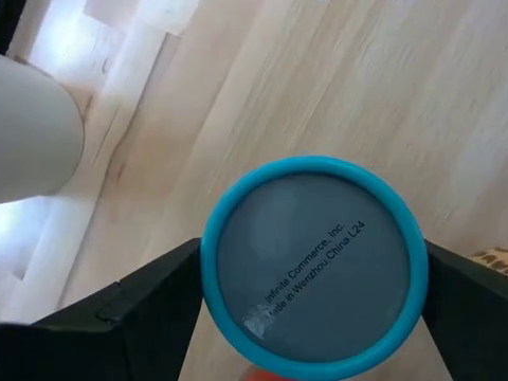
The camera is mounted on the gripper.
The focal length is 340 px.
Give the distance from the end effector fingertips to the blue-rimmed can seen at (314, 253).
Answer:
1.4 centimetres
